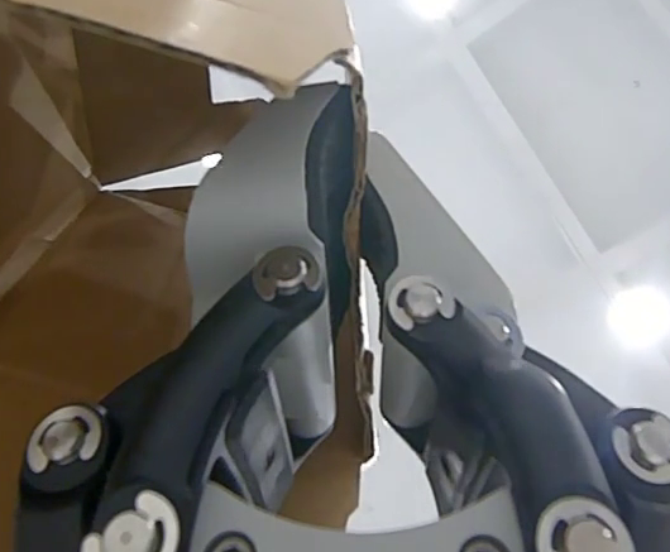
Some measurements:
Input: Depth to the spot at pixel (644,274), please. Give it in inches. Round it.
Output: Approximately 282 inches
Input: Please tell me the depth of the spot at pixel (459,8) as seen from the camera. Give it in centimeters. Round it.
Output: Approximately 728 centimeters
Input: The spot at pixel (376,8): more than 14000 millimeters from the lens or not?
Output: No
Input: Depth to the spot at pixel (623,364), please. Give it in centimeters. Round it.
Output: Approximately 760 centimeters
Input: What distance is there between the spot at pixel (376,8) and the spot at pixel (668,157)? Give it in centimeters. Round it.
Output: Approximately 413 centimeters
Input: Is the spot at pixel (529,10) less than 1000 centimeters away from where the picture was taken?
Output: Yes
